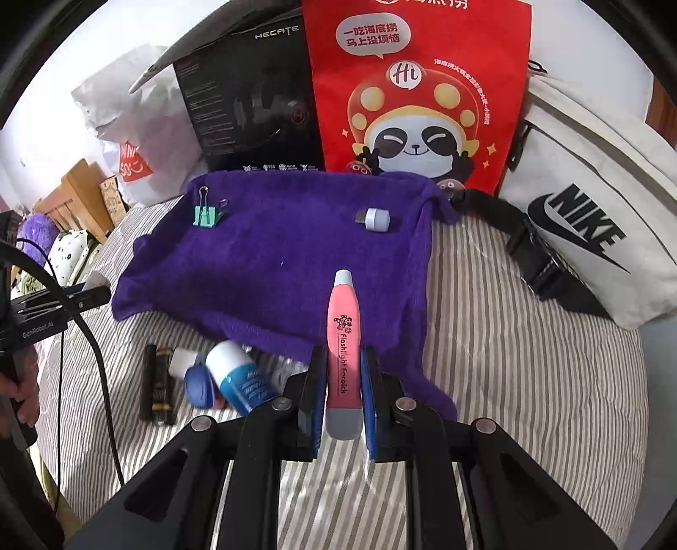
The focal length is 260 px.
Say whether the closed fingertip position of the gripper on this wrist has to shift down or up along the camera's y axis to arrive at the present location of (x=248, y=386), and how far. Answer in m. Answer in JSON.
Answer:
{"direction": "down", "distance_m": 0.032}

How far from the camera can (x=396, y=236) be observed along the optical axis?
0.263 m

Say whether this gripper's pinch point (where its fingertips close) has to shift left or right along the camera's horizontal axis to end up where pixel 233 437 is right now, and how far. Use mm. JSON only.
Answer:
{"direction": "left", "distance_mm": 33}

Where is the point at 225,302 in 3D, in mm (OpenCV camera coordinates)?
(-117, 15, 238)

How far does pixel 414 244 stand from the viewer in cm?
23.1

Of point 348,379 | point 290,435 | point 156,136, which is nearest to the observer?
point 290,435

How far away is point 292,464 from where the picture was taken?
158mm

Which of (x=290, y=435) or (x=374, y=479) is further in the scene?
(x=374, y=479)

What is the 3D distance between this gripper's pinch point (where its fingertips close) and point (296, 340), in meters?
0.056

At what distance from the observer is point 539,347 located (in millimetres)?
186

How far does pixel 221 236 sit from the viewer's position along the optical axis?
29.3cm

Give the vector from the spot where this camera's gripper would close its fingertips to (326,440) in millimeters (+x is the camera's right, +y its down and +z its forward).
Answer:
(-14, 75, 38)

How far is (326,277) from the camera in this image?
0.798 feet

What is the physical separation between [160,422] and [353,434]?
0.621ft

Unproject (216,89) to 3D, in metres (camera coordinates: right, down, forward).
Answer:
(-0.172, -0.267, 0.244)

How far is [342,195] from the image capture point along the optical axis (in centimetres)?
29.1

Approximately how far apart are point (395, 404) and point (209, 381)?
15.3cm

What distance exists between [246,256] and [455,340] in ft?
0.737

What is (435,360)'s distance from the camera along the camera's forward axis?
195mm

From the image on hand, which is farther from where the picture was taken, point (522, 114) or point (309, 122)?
point (309, 122)

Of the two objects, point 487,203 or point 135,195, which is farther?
point 135,195

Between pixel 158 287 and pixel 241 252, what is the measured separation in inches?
4.48

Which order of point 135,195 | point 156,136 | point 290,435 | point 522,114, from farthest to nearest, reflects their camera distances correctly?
point 135,195, point 156,136, point 522,114, point 290,435

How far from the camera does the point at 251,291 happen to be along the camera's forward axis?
9.55 inches

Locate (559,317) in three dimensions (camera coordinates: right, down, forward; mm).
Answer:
(222, 31, 200)

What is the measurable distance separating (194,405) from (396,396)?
160mm

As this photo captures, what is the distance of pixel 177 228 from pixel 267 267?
166mm
